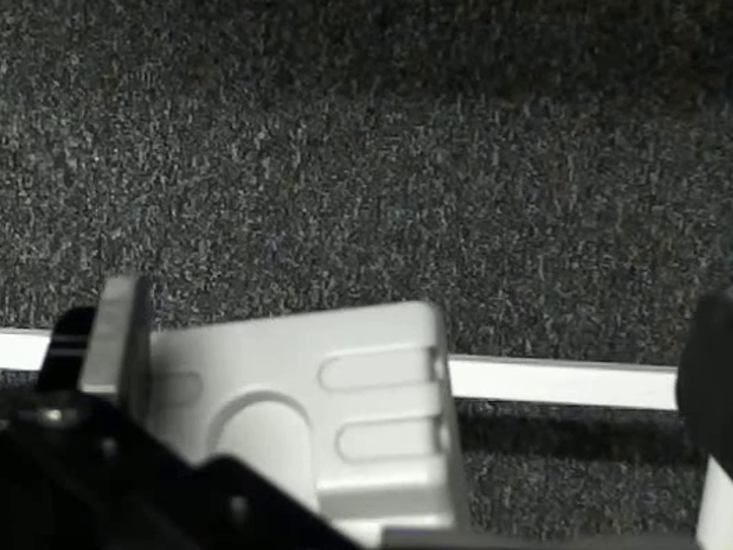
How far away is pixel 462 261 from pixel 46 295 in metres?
0.38

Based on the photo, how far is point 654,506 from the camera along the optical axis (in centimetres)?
93.2

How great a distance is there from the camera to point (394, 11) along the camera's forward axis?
83.5cm

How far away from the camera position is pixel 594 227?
2.894 feet

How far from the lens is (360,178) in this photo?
855mm

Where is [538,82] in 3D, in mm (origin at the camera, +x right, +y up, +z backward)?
(141, 163, -857)

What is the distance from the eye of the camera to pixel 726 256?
897mm

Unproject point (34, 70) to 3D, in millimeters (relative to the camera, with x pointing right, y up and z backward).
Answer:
(-294, 183, -811)

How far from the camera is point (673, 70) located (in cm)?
86.6

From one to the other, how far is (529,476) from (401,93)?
0.37 m

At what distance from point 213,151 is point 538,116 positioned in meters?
0.28

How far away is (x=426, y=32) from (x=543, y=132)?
0.13 m

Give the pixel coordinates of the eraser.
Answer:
(319, 398)

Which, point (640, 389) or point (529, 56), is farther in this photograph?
point (529, 56)

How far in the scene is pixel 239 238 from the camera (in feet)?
2.80

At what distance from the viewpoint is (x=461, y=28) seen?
84.2 centimetres

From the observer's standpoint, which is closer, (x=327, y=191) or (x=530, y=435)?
(x=327, y=191)
